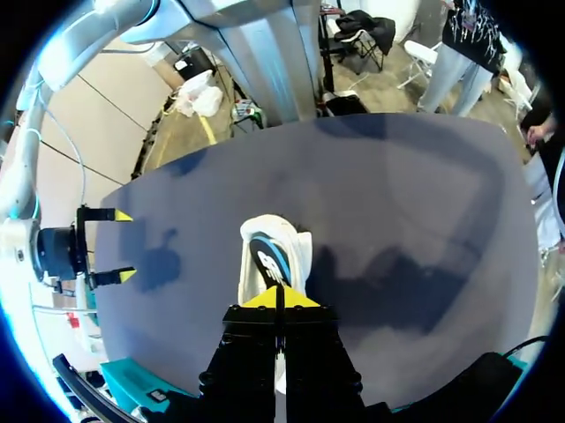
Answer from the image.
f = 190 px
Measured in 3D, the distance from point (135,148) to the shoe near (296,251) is 250.9 centimetres.
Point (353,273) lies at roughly 26.9 centimetres from the camera.
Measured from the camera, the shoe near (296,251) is 21.7 centimetres away.
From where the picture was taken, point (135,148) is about 168.7 centimetres away.
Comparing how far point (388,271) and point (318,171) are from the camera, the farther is point (318,171).
